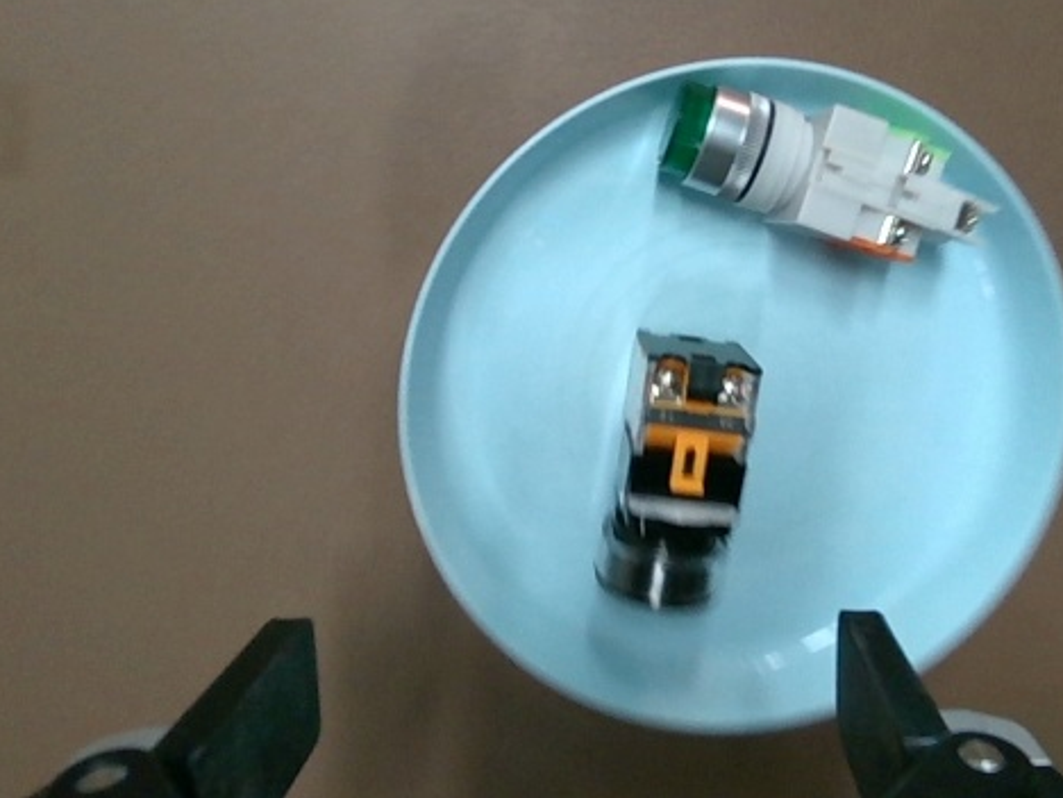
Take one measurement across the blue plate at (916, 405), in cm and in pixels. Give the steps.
Actual span ≈ 18.5 cm
Edges: (427, 545), (1047, 241)
Span in pixels = √((1047 − 427)² + (545 − 241)²) = 691 px
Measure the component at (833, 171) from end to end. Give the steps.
Actual span ≈ 8.1 cm
Edges: (671, 119), (980, 219)
Span in pixels = √((980 − 671)² + (219 − 119)²) = 325 px
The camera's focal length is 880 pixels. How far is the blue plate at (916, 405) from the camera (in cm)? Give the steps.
Depth = focal length × actual span / span in pixels = 880 × 18.5 / 691 = 23.6 cm
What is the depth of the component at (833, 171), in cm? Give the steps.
Depth = focal length × actual span / span in pixels = 880 × 8.1 / 325 = 21.9 cm
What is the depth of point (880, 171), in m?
0.212
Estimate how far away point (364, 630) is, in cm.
25.0
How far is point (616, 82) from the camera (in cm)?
23.7
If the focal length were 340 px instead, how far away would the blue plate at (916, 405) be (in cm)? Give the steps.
Depth = focal length × actual span / span in pixels = 340 × 18.5 / 691 = 9.1 cm
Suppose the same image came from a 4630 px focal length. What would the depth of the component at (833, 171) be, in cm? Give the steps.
Depth = focal length × actual span / span in pixels = 4630 × 8.1 / 325 = 115.4 cm
